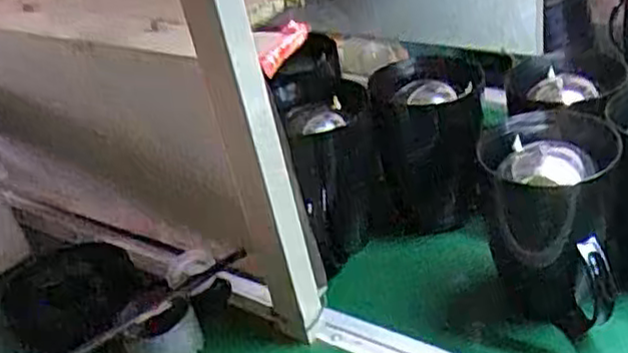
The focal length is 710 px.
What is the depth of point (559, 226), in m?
0.65
